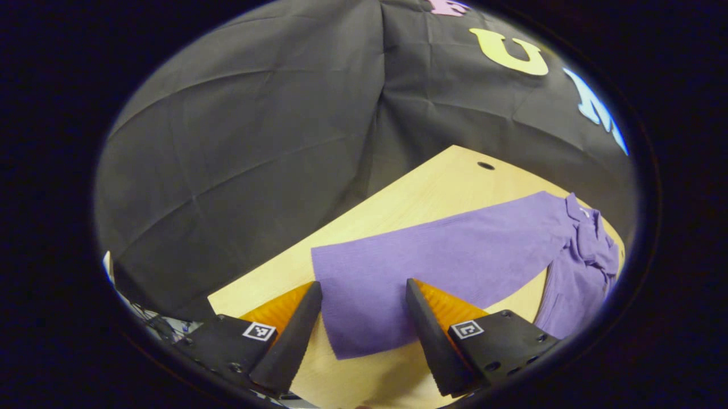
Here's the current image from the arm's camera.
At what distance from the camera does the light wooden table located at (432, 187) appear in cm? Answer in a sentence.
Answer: The camera sees the light wooden table located at (432, 187) at a depth of 32.1 cm.
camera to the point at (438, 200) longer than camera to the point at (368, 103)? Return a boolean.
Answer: false
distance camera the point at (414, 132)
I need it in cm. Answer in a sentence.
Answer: The camera sees the point at (414, 132) at a depth of 83.7 cm.
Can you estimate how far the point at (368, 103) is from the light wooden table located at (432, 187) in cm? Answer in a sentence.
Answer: As the crow flies, the light wooden table located at (432, 187) to the point at (368, 103) is 78.2 cm.
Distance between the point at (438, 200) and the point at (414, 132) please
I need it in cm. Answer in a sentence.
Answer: The actual distance between the point at (438, 200) and the point at (414, 132) is close to 71.7 cm.
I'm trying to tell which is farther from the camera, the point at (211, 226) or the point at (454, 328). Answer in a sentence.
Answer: Of the point at (211, 226) and the point at (454, 328), the one with the larger depth is the point at (211, 226).
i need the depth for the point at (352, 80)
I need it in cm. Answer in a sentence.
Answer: The point at (352, 80) is at a depth of 68.1 cm.
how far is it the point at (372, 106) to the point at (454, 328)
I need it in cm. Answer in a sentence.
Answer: Going straight from the point at (372, 106) to the point at (454, 328) covers 105.3 cm.
